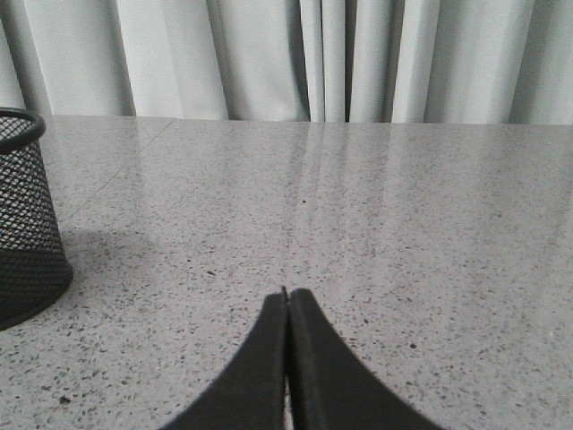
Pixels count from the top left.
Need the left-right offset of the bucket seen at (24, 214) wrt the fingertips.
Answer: It's 13.4 cm left.
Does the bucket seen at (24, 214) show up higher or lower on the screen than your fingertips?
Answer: The bucket seen at (24, 214) is higher in the camera image.
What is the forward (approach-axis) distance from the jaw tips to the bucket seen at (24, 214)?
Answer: The bucket seen at (24, 214) is 11.3 cm ahead.
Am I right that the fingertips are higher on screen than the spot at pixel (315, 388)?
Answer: Yes.
